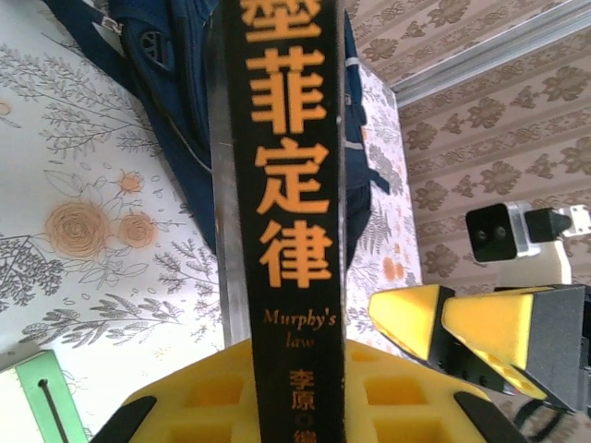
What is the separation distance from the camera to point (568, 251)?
0.60 metres

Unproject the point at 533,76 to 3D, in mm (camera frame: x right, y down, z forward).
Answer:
(447, -278, 678)

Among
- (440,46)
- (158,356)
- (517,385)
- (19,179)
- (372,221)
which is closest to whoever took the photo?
(517,385)

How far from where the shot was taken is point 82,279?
0.800ft

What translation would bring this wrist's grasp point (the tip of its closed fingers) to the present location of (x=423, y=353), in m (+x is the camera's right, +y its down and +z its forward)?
(0.089, 0.062, 0.168)

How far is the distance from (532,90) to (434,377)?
787 mm

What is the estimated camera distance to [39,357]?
0.21m

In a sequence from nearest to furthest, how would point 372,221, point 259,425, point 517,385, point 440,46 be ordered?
point 259,425
point 517,385
point 372,221
point 440,46

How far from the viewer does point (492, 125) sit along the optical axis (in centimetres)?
71.2

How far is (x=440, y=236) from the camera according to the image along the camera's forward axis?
74.6cm

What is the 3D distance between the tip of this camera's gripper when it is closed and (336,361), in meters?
0.04

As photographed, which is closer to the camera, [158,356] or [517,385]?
[517,385]

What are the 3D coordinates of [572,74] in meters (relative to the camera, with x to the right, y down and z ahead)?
(0.490, -0.264, 0.637)

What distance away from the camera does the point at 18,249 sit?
22.0 cm

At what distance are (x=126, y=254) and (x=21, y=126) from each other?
4.25 inches

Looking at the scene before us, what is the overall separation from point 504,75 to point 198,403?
84.2cm

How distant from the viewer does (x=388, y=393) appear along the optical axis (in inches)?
2.83

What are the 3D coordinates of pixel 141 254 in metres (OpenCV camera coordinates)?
(-0.122, 0.025, 0.280)

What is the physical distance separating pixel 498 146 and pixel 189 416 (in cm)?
78.1

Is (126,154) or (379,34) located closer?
(126,154)

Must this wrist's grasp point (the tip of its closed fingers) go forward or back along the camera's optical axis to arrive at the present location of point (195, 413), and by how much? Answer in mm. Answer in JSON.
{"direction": "back", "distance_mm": 34}

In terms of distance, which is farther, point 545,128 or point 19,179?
point 545,128

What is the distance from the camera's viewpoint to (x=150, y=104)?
0.29 m

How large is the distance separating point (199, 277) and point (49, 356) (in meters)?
0.12

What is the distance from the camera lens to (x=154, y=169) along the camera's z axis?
0.30m

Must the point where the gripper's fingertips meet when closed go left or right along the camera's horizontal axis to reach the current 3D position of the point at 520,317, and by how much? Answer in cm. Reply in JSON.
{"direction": "right", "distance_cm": 10.1}

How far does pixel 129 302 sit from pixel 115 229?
5.5cm
